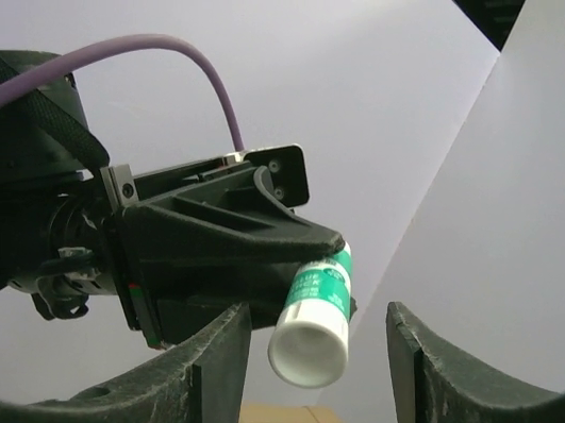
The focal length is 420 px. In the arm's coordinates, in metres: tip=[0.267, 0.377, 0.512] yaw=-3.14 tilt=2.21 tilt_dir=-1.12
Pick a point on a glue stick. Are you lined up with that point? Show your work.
Glue stick: at (309, 340)
Spot straight below the gripper: (321, 312)
Offset right in the picture: about -0.003 m
Offset up in the picture: about -0.048 m
Picture right, in the arm's axes = (cos(yaw), sin(yaw)) = (cos(-3.14), sin(-3.14)) = (-1.000, -0.002)
Picture up, in the arm's axes = (-sin(yaw), cos(yaw)) = (0.002, -1.000)
Move = offset right * picture right + offset up * picture up = -0.003 * (-1.000, -0.002) + (-0.048) * (0.002, -1.000) = (0.003, 0.048) m
Target = tip + move = (0.267, 0.377) + (0.003, 0.048) = (0.270, 0.425) m
Length of the move = sqrt(0.003^2 + 0.048^2) = 0.048 m
Lined up (within 0.02 m)? 0.048 >= 0.02, so no
